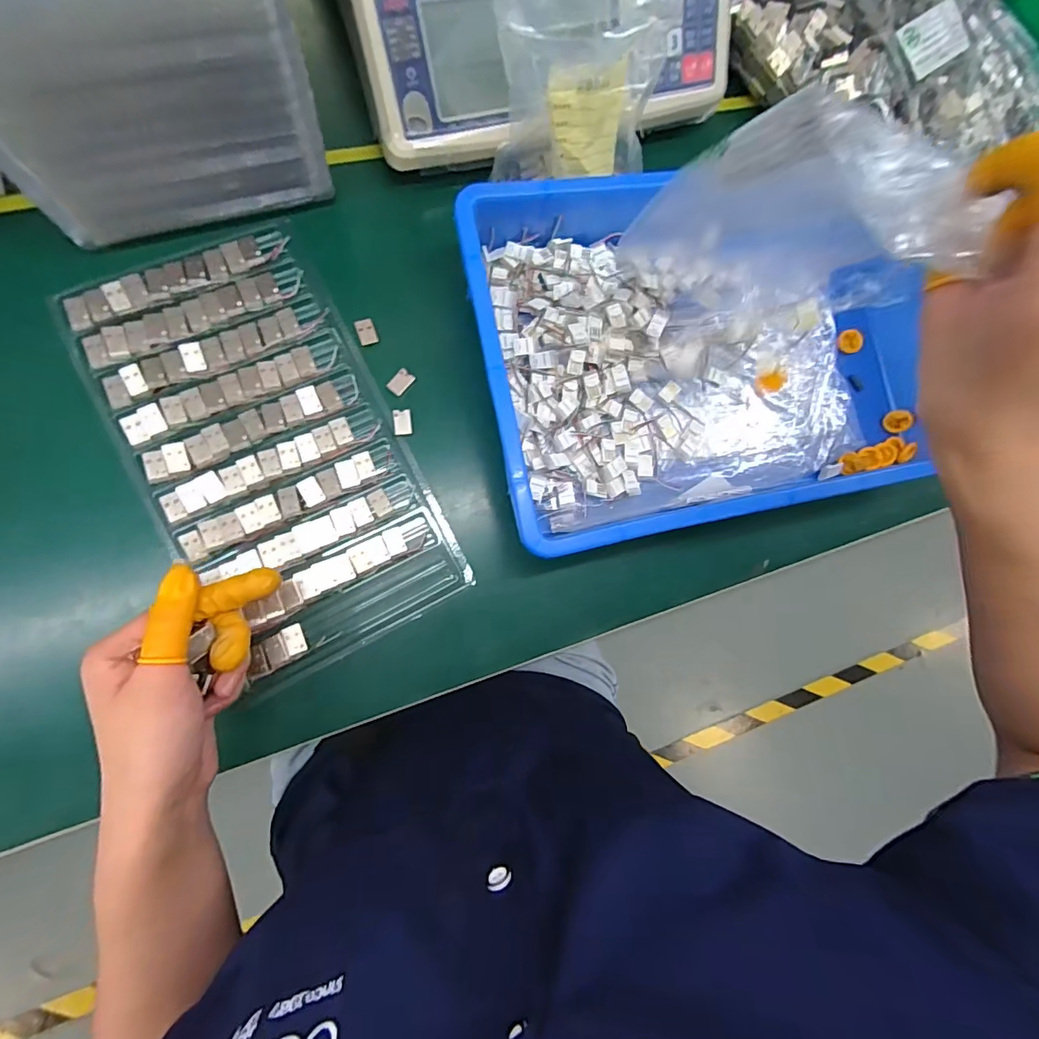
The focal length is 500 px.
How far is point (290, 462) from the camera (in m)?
0.334
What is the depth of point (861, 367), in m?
0.332
